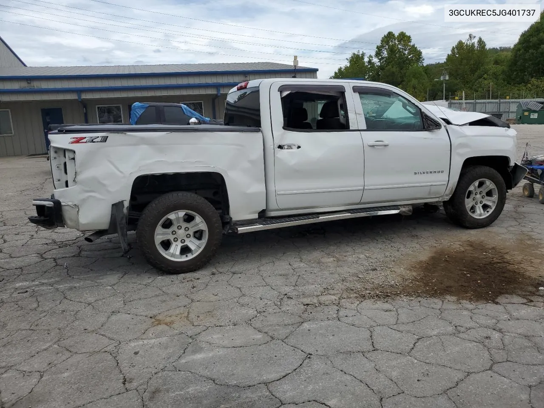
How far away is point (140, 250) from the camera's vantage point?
4.42 m

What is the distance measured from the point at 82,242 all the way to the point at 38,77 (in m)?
16.0

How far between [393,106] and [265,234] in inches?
93.7

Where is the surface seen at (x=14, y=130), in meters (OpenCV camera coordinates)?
(-12.13, -3.45, 20.23)

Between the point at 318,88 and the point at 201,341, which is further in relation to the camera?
the point at 318,88

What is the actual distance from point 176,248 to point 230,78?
17067 mm

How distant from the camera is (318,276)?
4418 millimetres

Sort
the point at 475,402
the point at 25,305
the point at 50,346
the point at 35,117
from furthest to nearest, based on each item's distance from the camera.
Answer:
the point at 35,117, the point at 25,305, the point at 50,346, the point at 475,402

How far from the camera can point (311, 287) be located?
4152mm

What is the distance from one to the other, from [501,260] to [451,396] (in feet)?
8.90

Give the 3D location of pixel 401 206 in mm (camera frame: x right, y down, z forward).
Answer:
(1628, 29, 5410)

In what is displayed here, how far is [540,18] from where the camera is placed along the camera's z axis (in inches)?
2325

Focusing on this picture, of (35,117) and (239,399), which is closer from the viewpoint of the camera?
(239,399)

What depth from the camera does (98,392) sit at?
8.59 ft

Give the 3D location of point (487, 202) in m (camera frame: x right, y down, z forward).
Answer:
(2.93, -0.01, 5.86)

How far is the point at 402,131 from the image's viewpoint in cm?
528

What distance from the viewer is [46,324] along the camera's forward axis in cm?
351

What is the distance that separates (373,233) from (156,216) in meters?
3.00

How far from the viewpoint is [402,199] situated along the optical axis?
17.8 ft

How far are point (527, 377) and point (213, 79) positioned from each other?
756 inches

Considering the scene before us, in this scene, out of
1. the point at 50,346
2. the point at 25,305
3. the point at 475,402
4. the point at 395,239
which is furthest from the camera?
the point at 395,239

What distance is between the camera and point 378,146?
5090mm

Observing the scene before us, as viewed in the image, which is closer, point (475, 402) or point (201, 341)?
point (475, 402)
